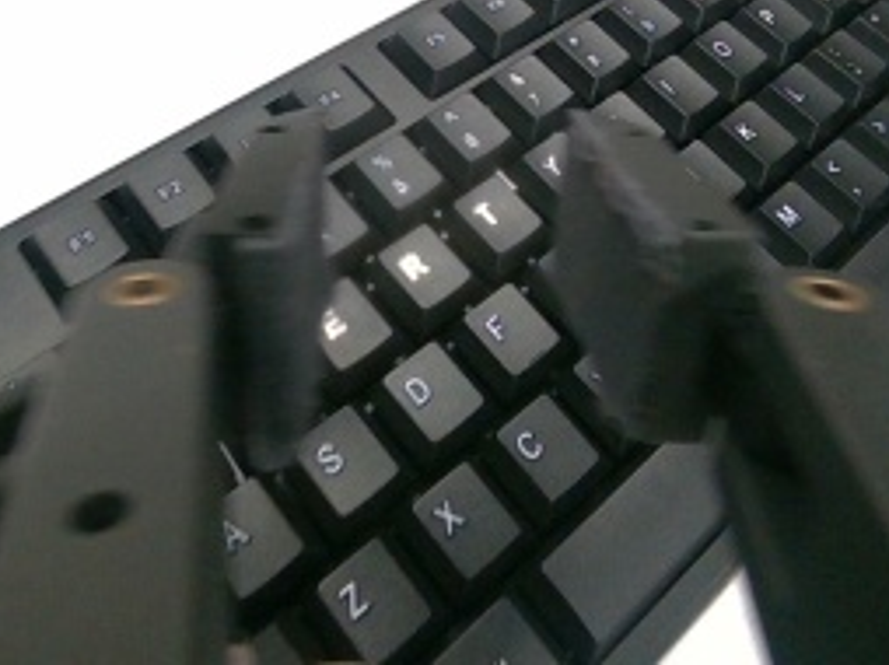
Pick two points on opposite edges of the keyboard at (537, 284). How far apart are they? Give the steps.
True size ≈ 13.2 cm
Endpoints: (393, 19), (707, 597)
Size in pixels = √((707 - 393)² + (597 - 19)²) = 658 px
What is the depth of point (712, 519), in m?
0.127
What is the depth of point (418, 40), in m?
0.169
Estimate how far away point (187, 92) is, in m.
0.183
